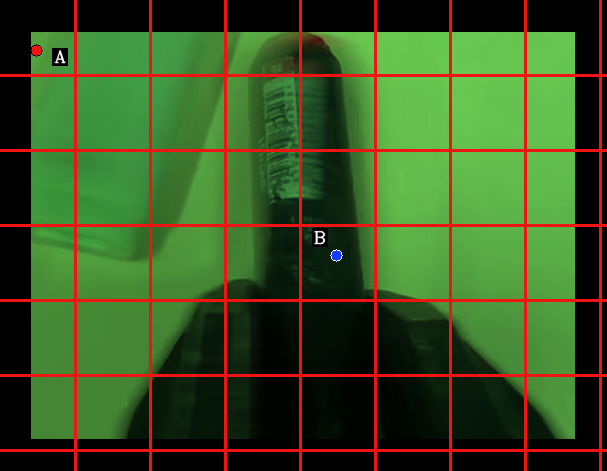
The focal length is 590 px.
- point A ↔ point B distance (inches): 3.2
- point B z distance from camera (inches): 3.7
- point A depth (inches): 4.8
